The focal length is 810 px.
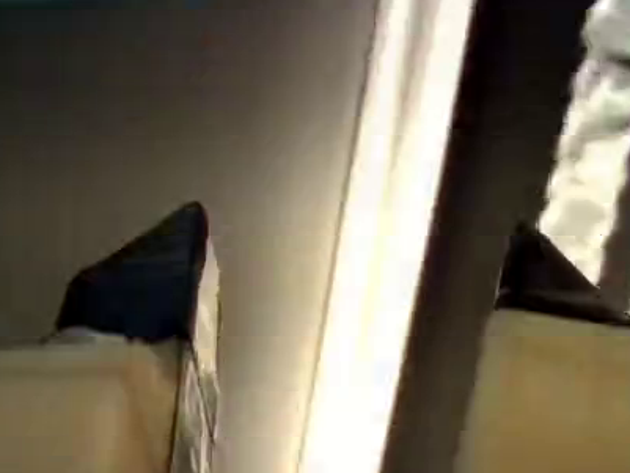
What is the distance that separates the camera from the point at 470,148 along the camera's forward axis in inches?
14.06

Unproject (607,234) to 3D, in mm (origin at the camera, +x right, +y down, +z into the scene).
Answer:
(123, -1, 345)

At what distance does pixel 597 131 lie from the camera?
0.337 m

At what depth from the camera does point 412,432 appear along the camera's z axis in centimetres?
39.8

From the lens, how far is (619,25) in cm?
32.6

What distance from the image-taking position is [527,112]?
1.134 feet

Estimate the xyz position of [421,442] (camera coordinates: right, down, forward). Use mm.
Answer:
(53, 101, 397)

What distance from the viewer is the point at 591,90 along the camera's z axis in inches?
13.19

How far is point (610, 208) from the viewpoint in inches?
13.45

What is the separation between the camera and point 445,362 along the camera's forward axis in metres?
0.384

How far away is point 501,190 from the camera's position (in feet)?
1.170

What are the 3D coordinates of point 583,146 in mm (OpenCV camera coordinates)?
(110, -37, 341)
